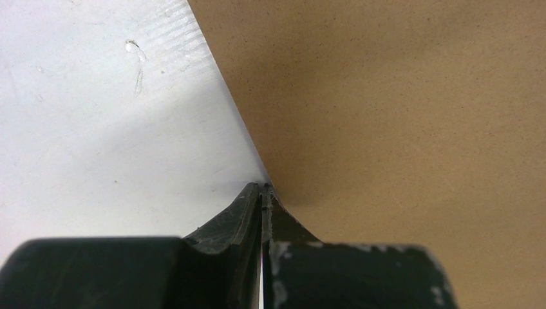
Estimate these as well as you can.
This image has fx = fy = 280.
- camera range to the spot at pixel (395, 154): 131 mm.
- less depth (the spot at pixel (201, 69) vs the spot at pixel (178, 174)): The spot at pixel (201, 69).
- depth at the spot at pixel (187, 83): 120 mm.
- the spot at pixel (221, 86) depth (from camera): 120 mm.
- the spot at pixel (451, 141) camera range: 127 mm.
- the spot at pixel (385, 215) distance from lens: 149 mm.
